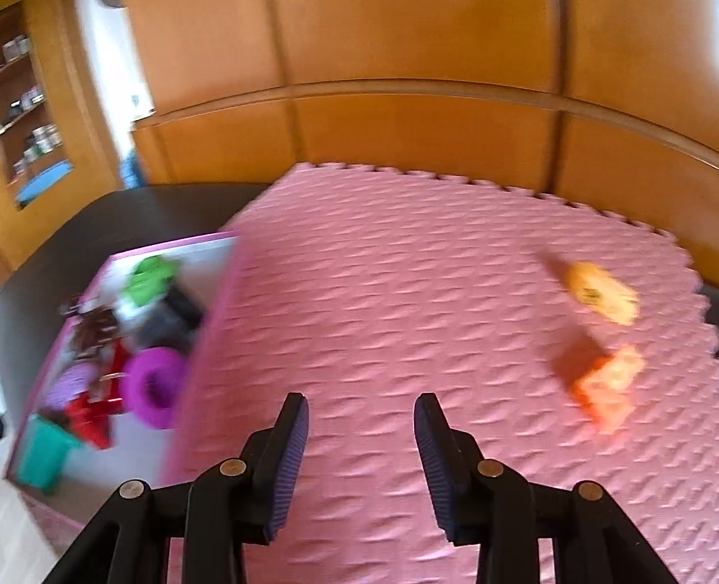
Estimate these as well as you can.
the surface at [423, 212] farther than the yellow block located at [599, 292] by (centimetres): 14.1
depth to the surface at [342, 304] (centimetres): 28.9
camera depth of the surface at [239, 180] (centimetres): 62.5
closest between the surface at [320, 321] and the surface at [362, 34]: surface at [320, 321]
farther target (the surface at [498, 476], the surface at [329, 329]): surface at [329, 329]
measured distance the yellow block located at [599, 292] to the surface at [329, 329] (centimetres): 22.8
